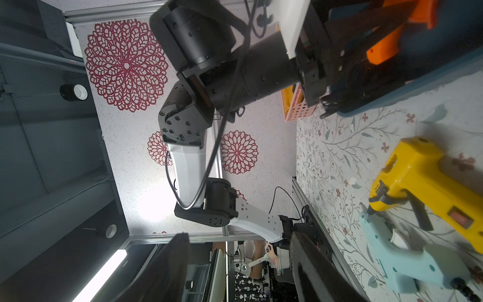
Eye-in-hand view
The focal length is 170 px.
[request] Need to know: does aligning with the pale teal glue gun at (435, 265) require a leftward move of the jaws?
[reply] No.
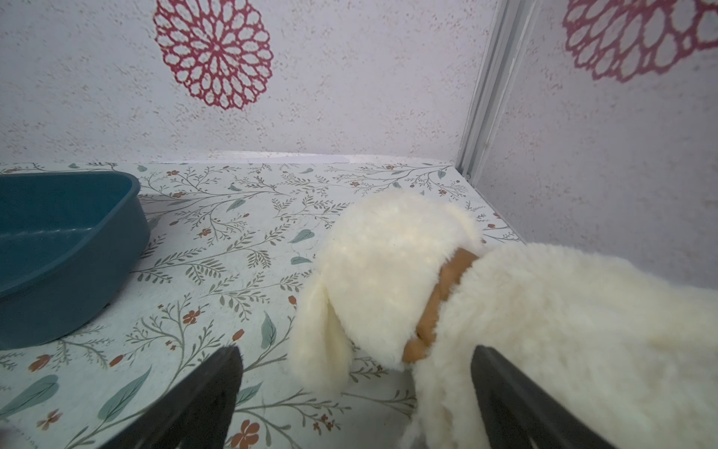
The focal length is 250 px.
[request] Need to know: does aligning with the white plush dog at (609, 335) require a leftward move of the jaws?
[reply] No.
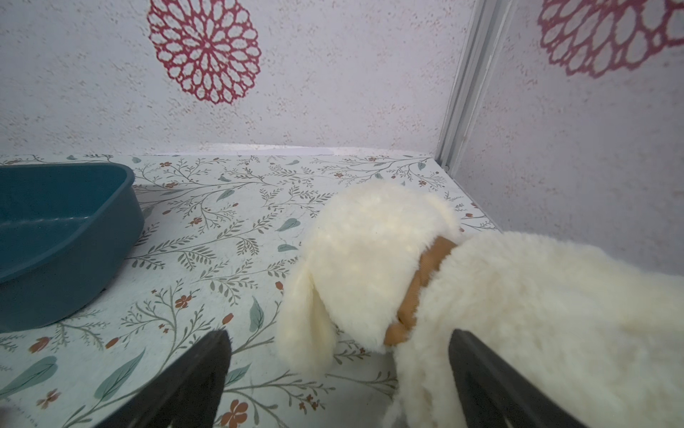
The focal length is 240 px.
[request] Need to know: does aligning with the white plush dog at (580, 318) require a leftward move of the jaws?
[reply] No.
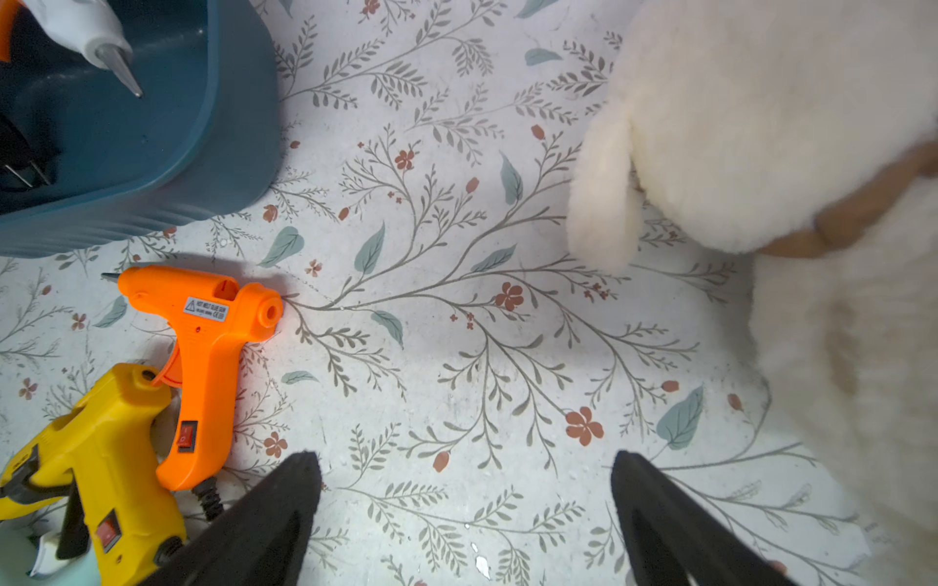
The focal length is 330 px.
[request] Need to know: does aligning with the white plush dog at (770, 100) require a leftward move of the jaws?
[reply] No.
